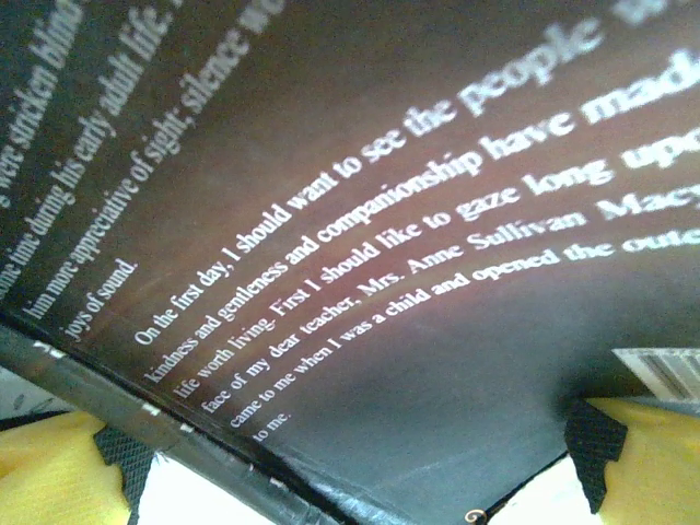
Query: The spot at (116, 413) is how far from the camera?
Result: Depth: 8.2 cm.
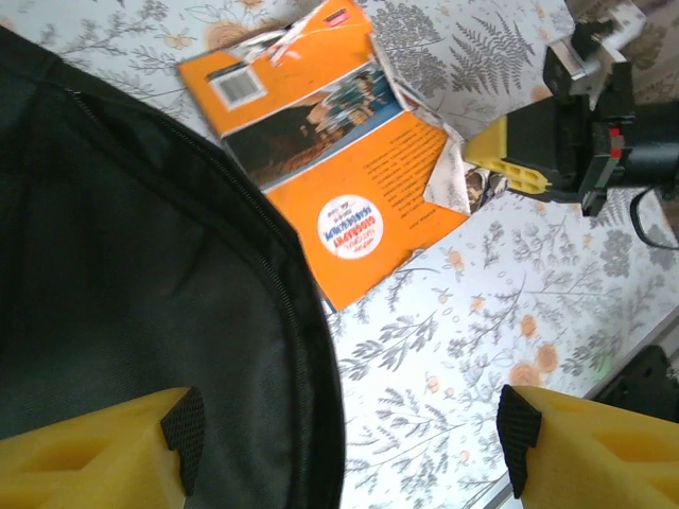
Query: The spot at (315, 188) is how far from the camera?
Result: Depth: 31.6 cm.
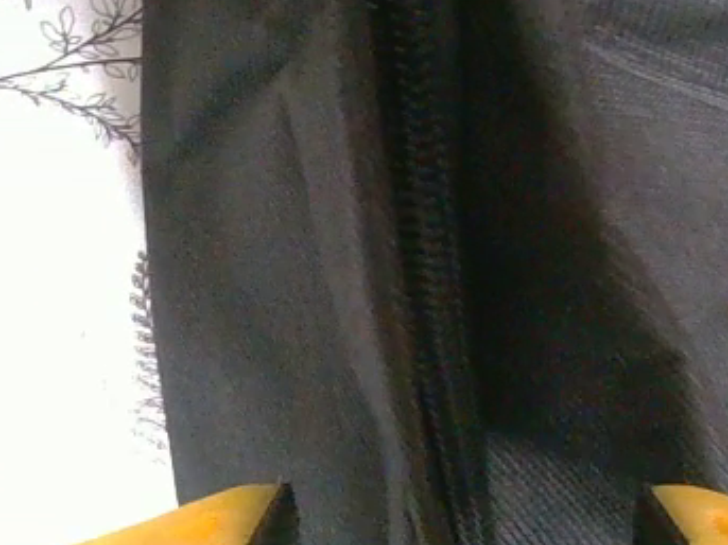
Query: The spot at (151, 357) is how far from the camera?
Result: Depth: 19.9 cm.
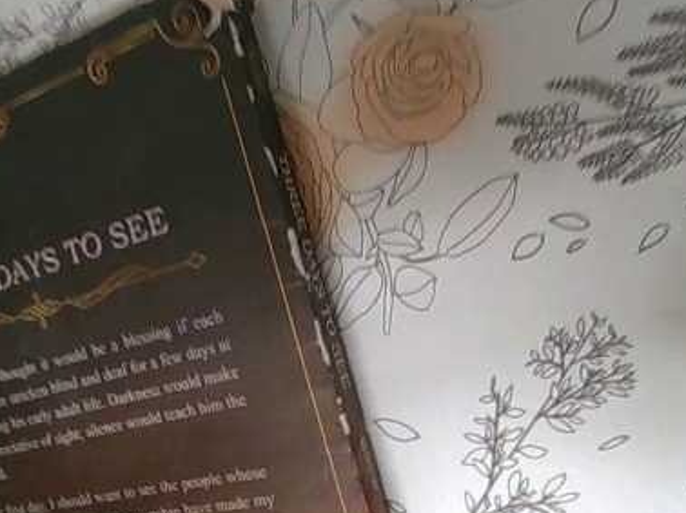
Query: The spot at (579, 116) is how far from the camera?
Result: Depth: 13.4 cm.
